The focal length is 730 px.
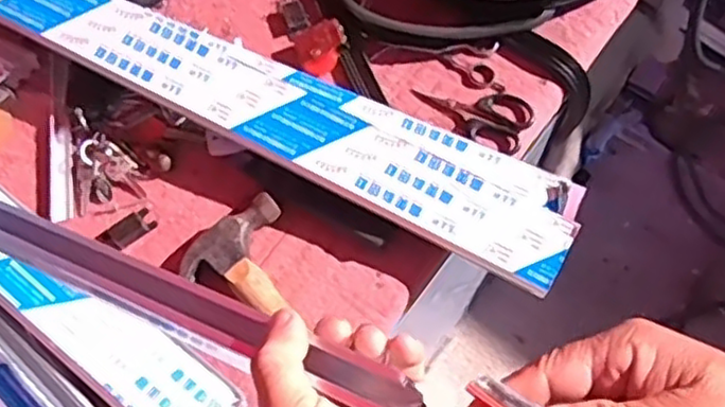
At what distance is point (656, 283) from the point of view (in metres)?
1.319

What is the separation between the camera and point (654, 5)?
3.396 ft

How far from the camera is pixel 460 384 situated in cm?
129.3

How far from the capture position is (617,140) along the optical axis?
1.405m

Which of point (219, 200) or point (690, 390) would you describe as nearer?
point (690, 390)

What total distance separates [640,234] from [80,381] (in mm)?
1073

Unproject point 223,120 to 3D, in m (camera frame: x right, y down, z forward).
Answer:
(-0.123, -0.073, 0.643)

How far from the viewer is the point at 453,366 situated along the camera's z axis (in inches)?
51.63

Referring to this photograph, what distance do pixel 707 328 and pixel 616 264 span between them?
0.192m

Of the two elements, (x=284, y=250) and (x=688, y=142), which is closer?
(x=284, y=250)

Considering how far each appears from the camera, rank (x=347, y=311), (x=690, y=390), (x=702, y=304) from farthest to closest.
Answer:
(x=702, y=304)
(x=347, y=311)
(x=690, y=390)

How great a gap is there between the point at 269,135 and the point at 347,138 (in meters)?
0.069

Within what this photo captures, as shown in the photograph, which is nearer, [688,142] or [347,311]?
[347,311]

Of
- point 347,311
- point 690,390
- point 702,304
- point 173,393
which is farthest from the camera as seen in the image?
point 702,304

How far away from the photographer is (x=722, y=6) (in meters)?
1.480

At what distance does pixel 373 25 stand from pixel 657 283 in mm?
861

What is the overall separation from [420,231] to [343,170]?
3.28 inches

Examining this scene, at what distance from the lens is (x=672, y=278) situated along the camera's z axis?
52.22 inches

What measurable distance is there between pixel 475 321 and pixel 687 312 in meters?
0.380

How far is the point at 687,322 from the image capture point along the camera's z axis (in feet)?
4.271

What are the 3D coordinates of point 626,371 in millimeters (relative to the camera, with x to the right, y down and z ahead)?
(106, 67, 291)

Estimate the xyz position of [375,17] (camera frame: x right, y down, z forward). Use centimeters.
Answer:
(1.3, -17.9, 70.0)

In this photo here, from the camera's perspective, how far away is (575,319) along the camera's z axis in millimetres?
1293
